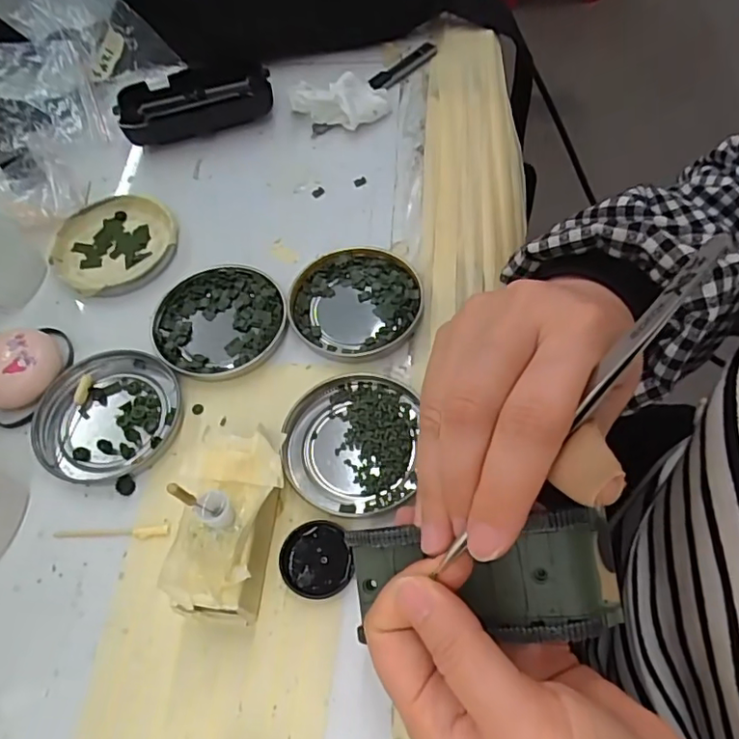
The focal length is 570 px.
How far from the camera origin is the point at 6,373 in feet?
1.033

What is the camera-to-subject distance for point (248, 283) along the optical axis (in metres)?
0.360

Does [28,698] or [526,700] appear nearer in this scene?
[526,700]

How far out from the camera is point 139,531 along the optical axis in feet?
0.933

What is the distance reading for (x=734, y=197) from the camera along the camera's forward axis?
12.23 inches

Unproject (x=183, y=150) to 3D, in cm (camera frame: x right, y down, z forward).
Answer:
(-13.8, -16.2, 44.0)

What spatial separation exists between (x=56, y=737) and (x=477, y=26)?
56.3 cm

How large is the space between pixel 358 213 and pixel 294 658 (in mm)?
280

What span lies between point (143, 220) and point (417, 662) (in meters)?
0.342

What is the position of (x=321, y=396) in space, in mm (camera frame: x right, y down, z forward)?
(-27, 15, 319)

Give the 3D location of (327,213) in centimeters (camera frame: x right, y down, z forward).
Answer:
(-2.9, -10.5, 39.9)

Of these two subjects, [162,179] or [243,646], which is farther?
[162,179]

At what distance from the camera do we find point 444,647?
173 mm

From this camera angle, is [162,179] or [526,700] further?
[162,179]

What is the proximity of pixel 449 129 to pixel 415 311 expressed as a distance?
0.546 feet

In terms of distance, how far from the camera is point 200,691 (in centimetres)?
24.4

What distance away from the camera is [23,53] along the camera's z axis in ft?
1.502

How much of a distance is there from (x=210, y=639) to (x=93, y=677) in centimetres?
5.4

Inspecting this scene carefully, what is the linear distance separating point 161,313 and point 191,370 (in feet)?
0.162

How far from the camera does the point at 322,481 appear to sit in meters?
0.292

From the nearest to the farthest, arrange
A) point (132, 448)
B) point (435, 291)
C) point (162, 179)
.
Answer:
1. point (132, 448)
2. point (435, 291)
3. point (162, 179)

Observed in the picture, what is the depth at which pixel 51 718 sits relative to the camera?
242 millimetres

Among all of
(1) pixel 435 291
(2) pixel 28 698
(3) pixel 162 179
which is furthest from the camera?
(3) pixel 162 179
